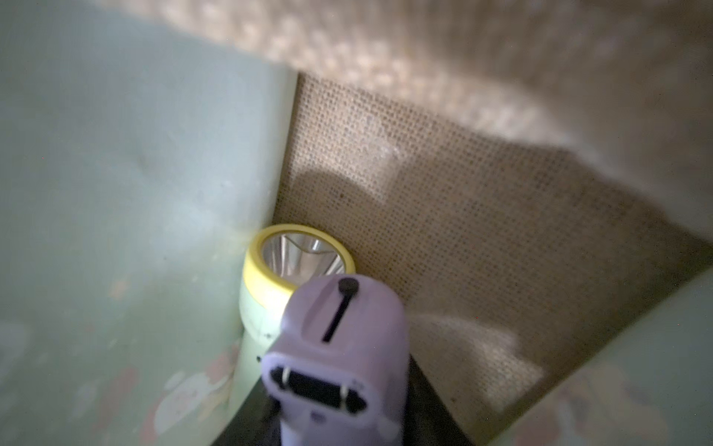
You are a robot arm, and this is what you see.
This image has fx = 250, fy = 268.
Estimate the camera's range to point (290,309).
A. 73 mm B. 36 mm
A.
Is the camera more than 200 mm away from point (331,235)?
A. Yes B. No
B.
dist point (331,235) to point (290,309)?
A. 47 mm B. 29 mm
A.
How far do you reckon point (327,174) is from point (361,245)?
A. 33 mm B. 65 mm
A.
